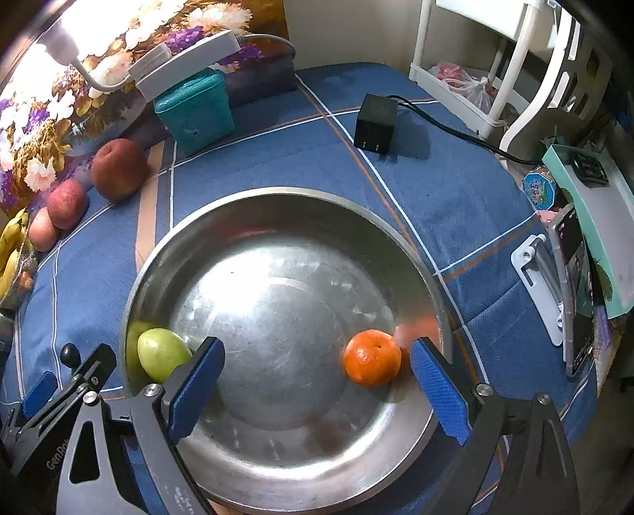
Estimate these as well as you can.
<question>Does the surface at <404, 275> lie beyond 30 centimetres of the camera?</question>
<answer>nope</answer>
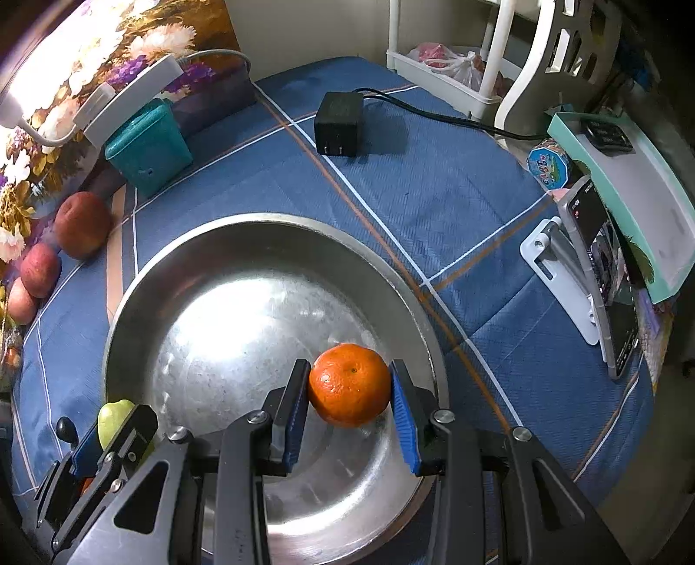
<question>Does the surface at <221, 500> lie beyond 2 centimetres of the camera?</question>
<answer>yep</answer>
